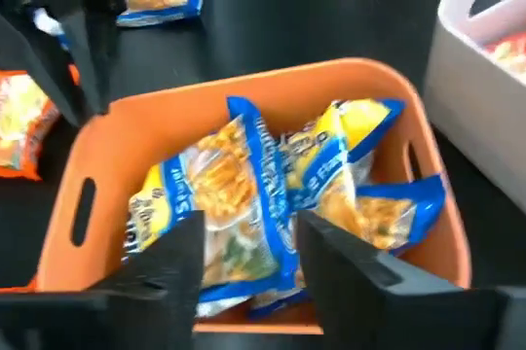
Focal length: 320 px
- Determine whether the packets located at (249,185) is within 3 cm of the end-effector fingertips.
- No.
